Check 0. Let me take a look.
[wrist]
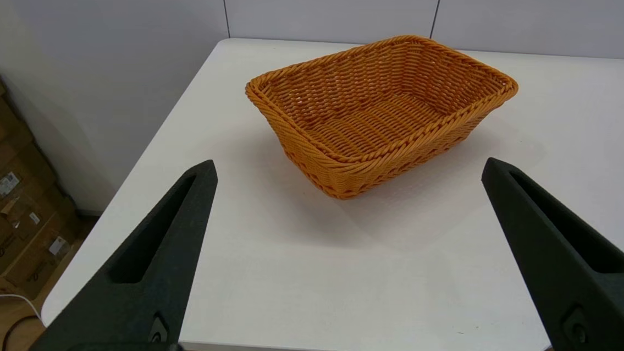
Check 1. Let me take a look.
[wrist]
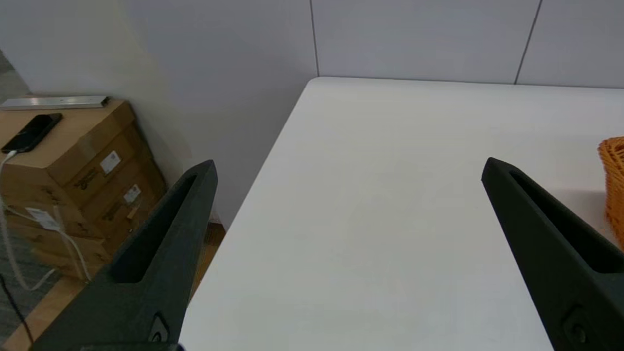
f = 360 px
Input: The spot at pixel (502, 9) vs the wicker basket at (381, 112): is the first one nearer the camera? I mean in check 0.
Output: Nope.
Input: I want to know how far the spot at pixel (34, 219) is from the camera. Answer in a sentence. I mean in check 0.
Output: As far as I can tell, the spot at pixel (34, 219) is 1.089 metres from the camera.
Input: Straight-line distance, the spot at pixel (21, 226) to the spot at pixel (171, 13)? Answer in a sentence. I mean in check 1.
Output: The estimated distance from the spot at pixel (171, 13) to the spot at pixel (21, 226) is 0.859 metres.
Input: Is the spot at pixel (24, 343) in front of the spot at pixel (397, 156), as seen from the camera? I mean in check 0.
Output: Nope.
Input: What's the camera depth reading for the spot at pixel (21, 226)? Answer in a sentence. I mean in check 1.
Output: Seen from the camera, the spot at pixel (21, 226) lies at a depth of 1.141 metres.
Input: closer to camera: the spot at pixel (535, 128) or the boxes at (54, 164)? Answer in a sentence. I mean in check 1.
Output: Of the spot at pixel (535, 128) and the boxes at (54, 164), the one in front from the camera's view is the spot at pixel (535, 128).
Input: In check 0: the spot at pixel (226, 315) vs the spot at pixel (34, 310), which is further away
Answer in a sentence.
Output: From the camera's viewpoint, the farther of the spot at pixel (226, 315) and the spot at pixel (34, 310) is the spot at pixel (34, 310).
